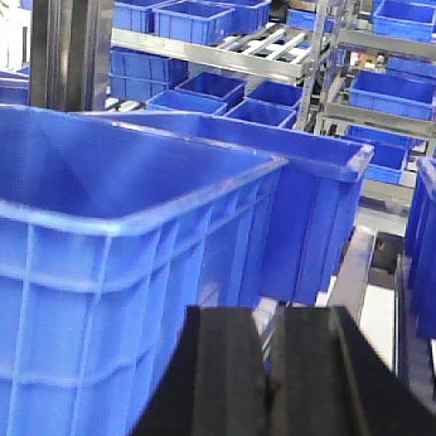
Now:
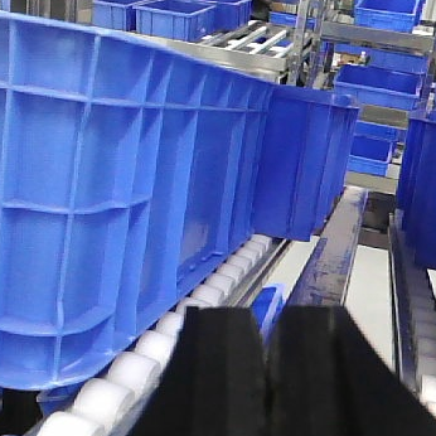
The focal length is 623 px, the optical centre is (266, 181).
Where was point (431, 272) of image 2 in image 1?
[434, 343]
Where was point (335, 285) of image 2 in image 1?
hidden
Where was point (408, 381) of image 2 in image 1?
out of view
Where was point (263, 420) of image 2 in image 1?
on the gripper
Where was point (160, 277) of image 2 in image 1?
hidden
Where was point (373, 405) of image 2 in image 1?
on the gripper
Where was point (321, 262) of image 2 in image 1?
hidden
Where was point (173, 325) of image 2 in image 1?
out of view
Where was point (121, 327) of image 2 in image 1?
out of view
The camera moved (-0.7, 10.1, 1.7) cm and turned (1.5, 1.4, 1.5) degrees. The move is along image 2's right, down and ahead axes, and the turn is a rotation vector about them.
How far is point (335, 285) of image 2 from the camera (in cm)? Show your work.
Same point in image 1: hidden, so can't triangulate
Depth by eye ≈ 51.9 cm
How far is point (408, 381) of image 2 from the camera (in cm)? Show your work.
Same point in image 1: out of view, so can't triangulate
Depth by eye ≈ 45.5 cm
